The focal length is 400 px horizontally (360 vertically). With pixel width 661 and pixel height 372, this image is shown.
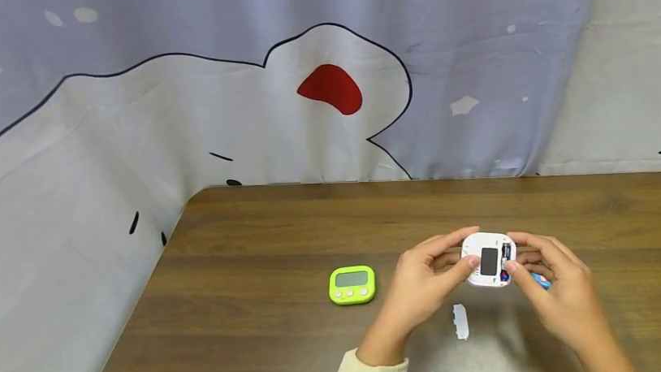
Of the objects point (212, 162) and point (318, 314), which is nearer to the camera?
point (318, 314)

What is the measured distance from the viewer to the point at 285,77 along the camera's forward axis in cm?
60.2

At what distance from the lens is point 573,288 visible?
36.5 cm

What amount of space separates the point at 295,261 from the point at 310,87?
1.037ft

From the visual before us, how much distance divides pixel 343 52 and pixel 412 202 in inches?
12.68

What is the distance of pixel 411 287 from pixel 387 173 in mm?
362

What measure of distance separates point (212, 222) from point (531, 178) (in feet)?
1.987

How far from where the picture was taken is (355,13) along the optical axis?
48.3 centimetres

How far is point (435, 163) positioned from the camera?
0.700 meters

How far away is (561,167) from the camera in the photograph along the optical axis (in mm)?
660

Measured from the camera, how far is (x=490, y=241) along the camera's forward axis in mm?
433

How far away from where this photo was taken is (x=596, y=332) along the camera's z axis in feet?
1.133

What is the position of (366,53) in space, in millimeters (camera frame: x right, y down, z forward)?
(49, -199, 533)

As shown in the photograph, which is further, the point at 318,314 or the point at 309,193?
the point at 309,193

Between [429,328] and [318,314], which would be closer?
[429,328]

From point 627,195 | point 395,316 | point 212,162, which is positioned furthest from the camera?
point 212,162

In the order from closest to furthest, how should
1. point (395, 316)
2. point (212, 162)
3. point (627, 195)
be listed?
point (395, 316) → point (627, 195) → point (212, 162)

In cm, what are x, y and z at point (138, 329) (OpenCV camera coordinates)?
(-28.7, 24.2, 67.9)

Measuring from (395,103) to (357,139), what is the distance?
11.0 cm

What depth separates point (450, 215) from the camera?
67.3 cm

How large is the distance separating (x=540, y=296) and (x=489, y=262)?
0.068 metres

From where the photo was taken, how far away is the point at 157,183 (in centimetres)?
77.1

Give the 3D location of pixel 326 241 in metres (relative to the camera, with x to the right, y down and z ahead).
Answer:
(-0.006, 0.107, 0.707)
